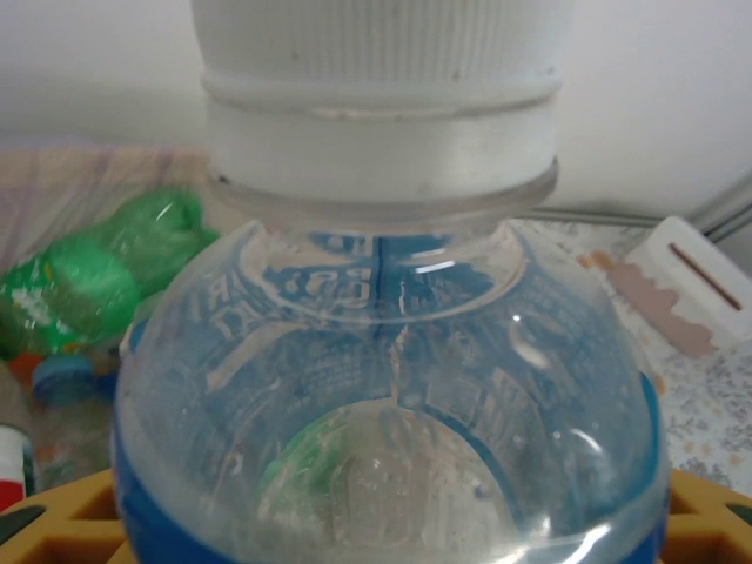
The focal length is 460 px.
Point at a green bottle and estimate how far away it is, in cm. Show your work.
Position in the image: (68, 299)
Endpoints: (75, 233), (126, 327)
Apparent span = √((126 - 75)² + (327 - 233)²) = 107 px
True span ≈ 5.9 cm
Distance from the camera = focal length · true span / apparent span = 460 · 5.9 / 107 = 25.4 cm
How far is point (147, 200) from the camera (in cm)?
24.7
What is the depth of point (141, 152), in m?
0.25
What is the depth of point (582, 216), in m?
0.80
